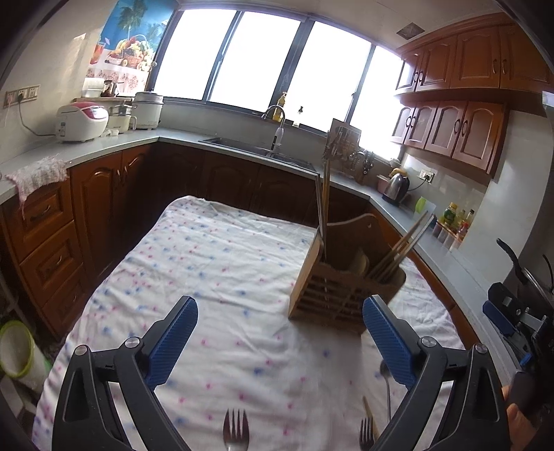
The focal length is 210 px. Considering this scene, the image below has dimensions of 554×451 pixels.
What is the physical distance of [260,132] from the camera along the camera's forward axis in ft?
5.38

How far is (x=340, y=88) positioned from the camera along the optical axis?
156.0 cm

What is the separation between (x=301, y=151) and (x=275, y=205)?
67.8 cm

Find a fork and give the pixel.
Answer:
(235, 430)

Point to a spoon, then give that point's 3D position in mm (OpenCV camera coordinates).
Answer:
(386, 382), at (169, 229, 251)

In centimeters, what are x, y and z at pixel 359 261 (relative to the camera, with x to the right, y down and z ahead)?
(11.7, 3.5, 30.1)

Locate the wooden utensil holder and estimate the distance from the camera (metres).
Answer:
(341, 284), 0.289 metres

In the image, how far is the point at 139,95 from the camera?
106.7cm

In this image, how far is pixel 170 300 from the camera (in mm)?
280

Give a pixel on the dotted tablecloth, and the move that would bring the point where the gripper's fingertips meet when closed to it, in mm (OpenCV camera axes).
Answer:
(215, 264), offset (-121, 14, 252)

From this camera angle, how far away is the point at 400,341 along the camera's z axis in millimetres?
69

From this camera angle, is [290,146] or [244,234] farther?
[290,146]

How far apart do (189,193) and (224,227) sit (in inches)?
37.06

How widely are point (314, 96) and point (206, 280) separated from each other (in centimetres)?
189.6

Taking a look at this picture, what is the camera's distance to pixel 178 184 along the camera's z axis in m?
1.25

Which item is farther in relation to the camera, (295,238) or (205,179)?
(205,179)

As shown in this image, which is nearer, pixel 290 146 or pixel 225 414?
pixel 225 414

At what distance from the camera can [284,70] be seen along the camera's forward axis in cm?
147.6

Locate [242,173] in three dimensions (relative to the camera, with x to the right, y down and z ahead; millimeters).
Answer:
(-231, -383, 1233)

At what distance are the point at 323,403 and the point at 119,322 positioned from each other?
0.949ft

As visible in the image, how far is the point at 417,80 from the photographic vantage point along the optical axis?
1021mm
